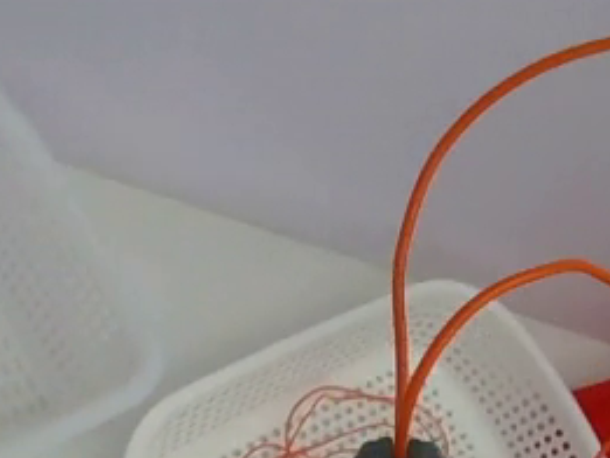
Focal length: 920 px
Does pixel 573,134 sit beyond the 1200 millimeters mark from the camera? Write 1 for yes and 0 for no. 0
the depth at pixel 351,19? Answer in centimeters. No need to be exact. Roughly 60 centimeters from the viewpoint.
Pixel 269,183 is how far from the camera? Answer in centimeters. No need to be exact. Roughly 74 centimeters from the viewpoint.
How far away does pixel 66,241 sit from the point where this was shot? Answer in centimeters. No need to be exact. I'd say 60 centimeters.
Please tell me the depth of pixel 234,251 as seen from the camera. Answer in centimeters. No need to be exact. Around 76 centimeters.
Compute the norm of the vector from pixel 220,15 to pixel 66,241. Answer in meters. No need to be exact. I get 0.17 meters.
